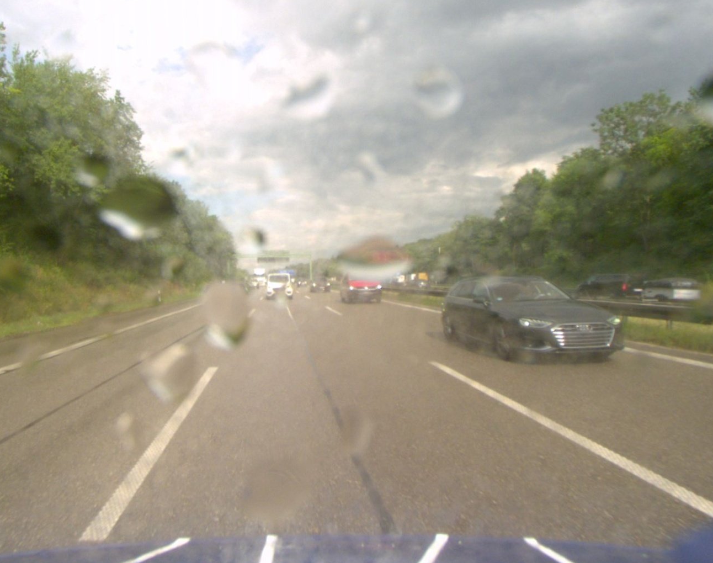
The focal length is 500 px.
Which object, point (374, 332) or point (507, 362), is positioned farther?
point (374, 332)

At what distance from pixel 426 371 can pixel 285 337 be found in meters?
5.52

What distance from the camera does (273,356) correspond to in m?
10.5

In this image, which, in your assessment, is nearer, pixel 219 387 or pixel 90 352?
pixel 219 387

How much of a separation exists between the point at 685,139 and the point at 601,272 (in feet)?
48.0

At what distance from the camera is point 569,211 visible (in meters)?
60.4

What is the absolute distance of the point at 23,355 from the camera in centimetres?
1098

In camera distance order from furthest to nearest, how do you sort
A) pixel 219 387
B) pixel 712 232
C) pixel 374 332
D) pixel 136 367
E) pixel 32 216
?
pixel 712 232, pixel 32 216, pixel 374 332, pixel 136 367, pixel 219 387

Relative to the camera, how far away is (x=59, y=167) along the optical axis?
2522 cm

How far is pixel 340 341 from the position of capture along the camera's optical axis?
42.3 ft

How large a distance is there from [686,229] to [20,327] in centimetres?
5643

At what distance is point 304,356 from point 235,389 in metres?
3.36

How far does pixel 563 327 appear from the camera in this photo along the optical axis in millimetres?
9862

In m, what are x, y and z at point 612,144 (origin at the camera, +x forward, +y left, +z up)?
(56.00, -24.71, 13.74)

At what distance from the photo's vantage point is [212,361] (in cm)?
981

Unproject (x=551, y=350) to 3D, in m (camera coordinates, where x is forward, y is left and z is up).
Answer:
(10.77, -3.66, -1.38)

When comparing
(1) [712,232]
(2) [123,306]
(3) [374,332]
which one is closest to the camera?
(3) [374,332]

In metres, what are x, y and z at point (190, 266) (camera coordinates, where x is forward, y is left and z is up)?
(66.01, 23.51, 2.00)

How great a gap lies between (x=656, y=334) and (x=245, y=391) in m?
8.81

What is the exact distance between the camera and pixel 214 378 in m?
8.20

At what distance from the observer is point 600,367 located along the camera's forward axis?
9.27 m

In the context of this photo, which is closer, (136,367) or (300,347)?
(136,367)

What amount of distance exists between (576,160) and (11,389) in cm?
6498
